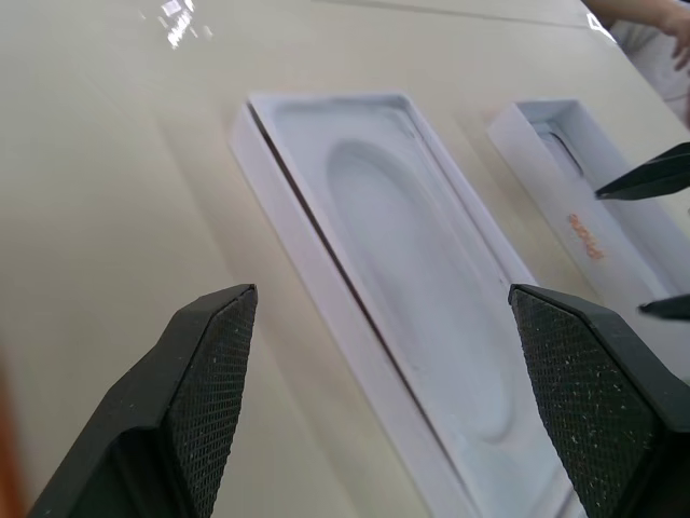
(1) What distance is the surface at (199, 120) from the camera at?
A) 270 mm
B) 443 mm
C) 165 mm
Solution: C
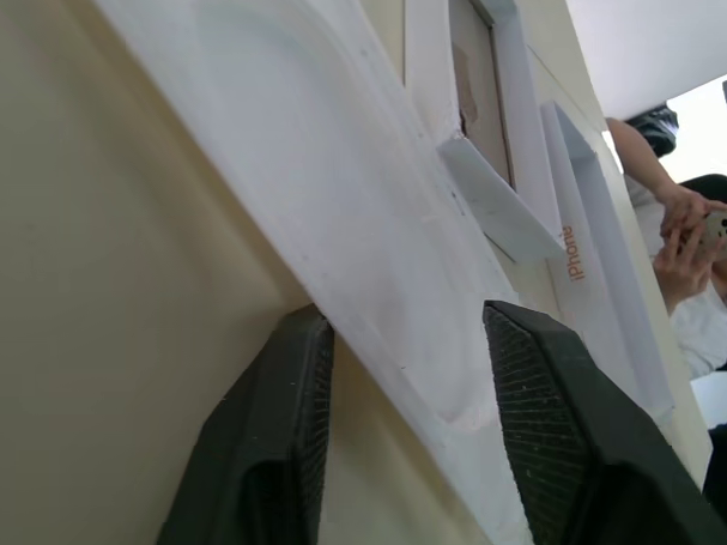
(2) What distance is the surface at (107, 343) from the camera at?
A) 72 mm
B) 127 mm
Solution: A
